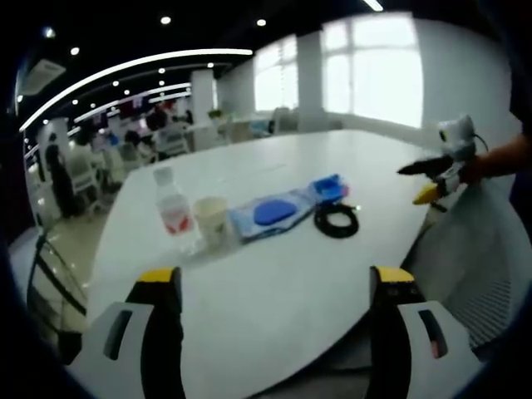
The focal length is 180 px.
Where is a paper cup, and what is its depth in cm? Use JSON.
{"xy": [209, 209], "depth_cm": 31.1}
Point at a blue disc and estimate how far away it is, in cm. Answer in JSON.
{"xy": [274, 211], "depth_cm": 41.4}
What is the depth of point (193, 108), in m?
4.93
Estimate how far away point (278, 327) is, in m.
0.19
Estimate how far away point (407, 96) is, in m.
1.55
